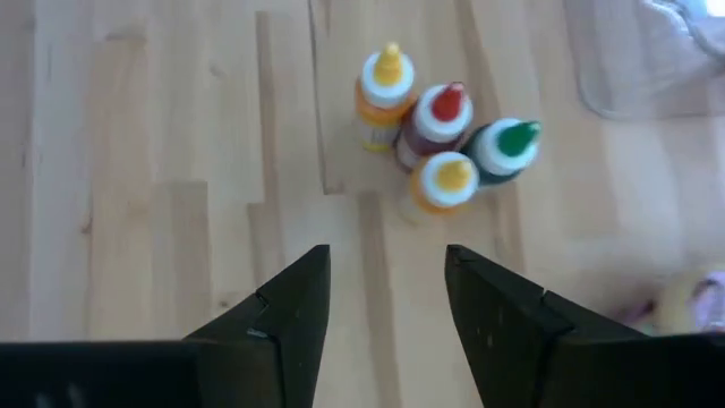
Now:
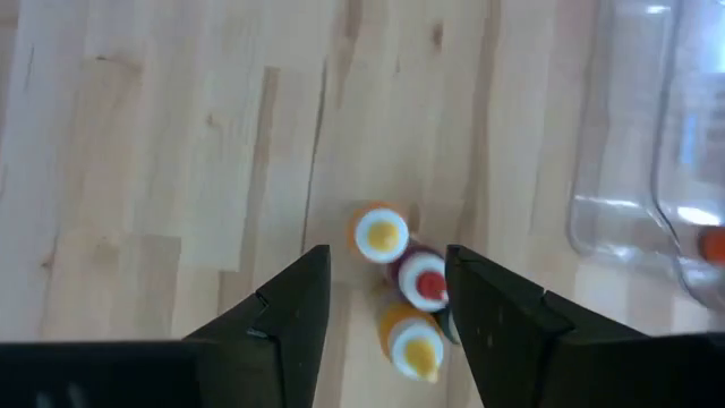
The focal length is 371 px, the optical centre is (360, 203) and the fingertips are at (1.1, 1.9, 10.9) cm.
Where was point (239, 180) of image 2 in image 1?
[250, 116]
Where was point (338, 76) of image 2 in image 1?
[323, 4]
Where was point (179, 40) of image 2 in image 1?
[175, 8]
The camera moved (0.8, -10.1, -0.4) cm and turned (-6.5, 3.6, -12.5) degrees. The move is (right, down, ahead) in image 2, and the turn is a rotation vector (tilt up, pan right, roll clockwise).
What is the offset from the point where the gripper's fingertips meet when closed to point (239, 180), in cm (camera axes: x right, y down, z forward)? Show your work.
In image 1: (250, 116)
Lens distortion: small
With the camera's turn undone = (250, 116) rotated by (6.5, -3.6, 12.5) degrees = (247, 42)
Disparity in y = 42 - 180 = -138 px
Pixels from centre = 42 - 203 = -161 px
Depth = (focal length · move down - pixels from centre · move ahead) / disparity = (371 · (-10.1) - (-161) · (-0.4)) / (-138) = (-3747.1 - 64.4) / (-138) = -3811.5 / (-138) = 27.6 cm
Right of the camera = (x - centre x) · depth / focal length = (239 - 360) · 27.6 / 371 = -9.0 cm
Down from the camera = (y - centre y) · depth / focal length = (180 - 203) · 27.6 / 371 = -1.7 cm
From the fingertips = (right, down, depth) - fingertips = (-9.0, -1.7, 27.6) - (1.1, 1.9, 10.9) = (-10.1, -3.6, 16.7) cm
If I closed now, would that point be between the fingertips? no
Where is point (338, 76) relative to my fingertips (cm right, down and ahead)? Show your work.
In image 1: (323, 4)
Lens distortion: small
With the camera's turn undone = (323, 4) rotated by (6.5, -3.6, 12.5) degrees = (348, -61)
Disparity in y = -61 - 76 = -137 px
Pixels from centre = -61 - 203 = -264 px
Depth = (focal length · move down - pixels from centre · move ahead) / disparity = (371 · (-10.1) - (-264) · (-0.4)) / (-137) = (-3747.1 - 105.6) / (-137) = -3852.7 / (-137) = 28.1 cm
Right of the camera = (x - centre x) · depth / focal length = (338 - 360) · 28.1 / 371 = -1.7 cm
Down from the camera = (y - centre y) · depth / focal length = (76 - 203) · 28.1 / 371 = -9.6 cm
From the fingertips = (right, down, depth) - fingertips = (-1.7, -9.6, 28.1) - (1.1, 1.9, 10.9) = (-2.8, -11.5, 17.2) cm
If I closed now, would that point be between the fingertips? no
